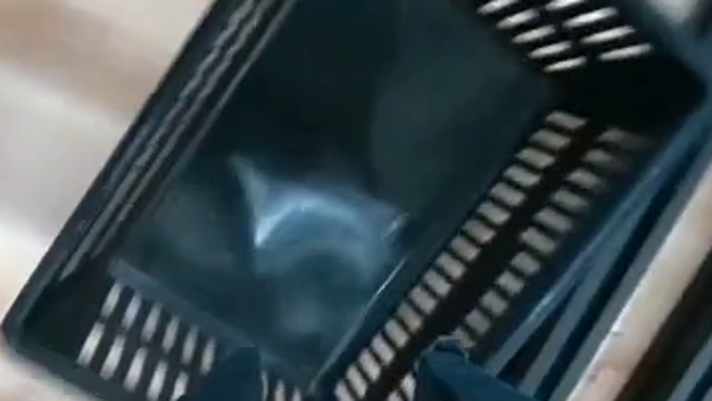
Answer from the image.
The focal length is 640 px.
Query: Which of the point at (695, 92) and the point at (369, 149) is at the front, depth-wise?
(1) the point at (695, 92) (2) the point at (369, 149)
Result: (1) the point at (695, 92)
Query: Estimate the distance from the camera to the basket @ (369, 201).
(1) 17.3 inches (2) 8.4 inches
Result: (2) 8.4 inches
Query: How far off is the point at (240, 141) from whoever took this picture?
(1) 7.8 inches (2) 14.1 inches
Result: (1) 7.8 inches
